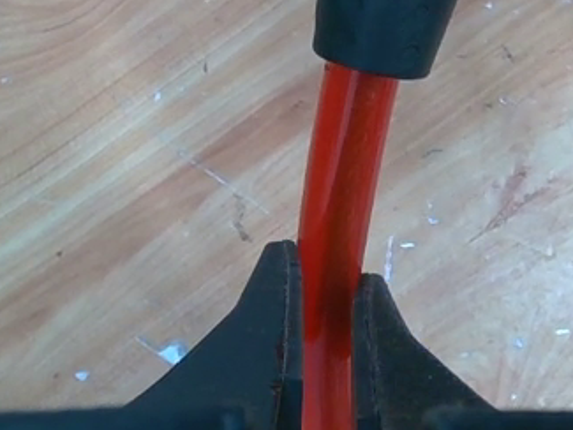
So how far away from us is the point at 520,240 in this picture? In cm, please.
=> ~23.4 cm
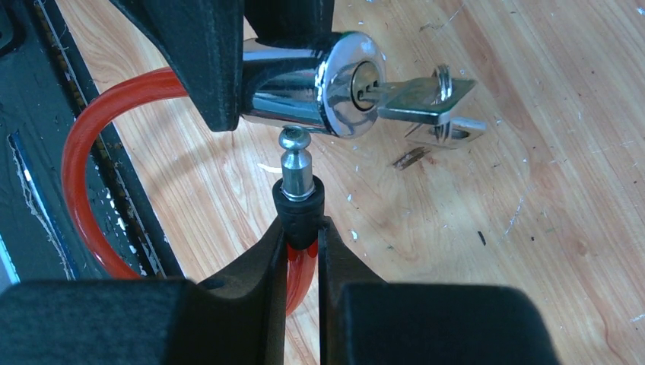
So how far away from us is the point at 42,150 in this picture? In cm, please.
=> ~28.3 cm
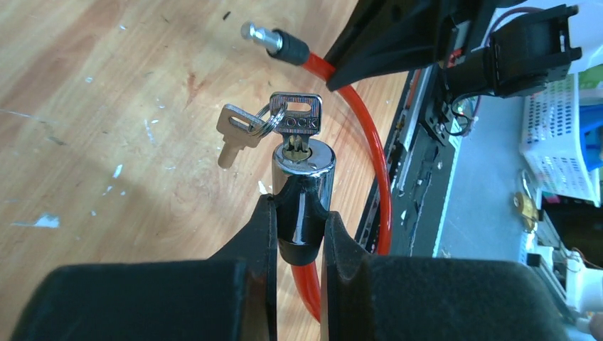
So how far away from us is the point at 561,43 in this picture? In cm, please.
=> ~33.0 cm
